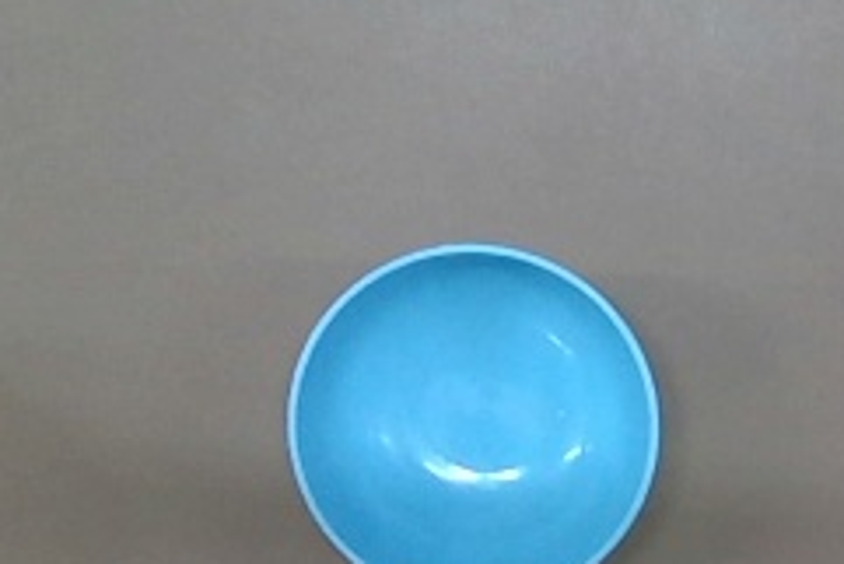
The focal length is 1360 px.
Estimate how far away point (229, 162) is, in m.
0.53
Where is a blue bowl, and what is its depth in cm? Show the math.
Location: (474, 401)
Edge pixels: (288, 427), (656, 427)
Span in pixels = 656 - 288 = 368 px
Actual span ≈ 13.6 cm
Distance from the camera = focal length · actual span / span in pixels = 1360 · 13.6 / 368 = 50.3 cm
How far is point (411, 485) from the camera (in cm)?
53.4
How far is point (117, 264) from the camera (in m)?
0.54
